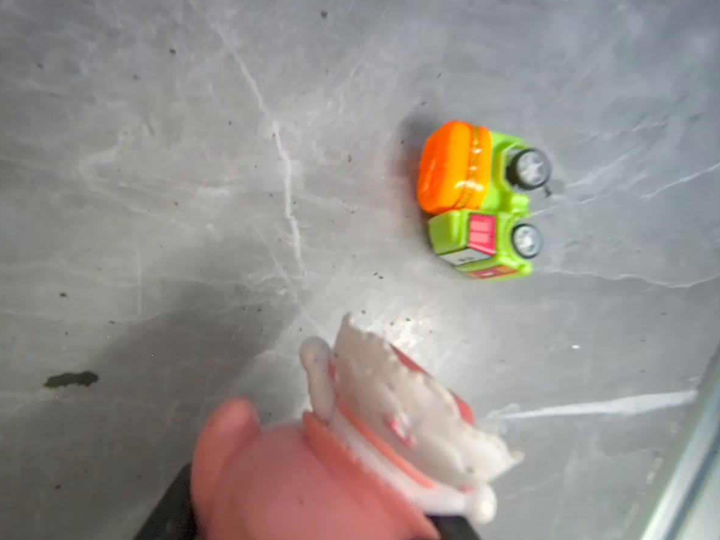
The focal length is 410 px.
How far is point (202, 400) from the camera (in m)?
0.129
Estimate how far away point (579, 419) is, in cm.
17.0
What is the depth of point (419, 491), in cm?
7.0
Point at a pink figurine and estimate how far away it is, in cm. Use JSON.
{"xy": [315, 497], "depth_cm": 6.7}
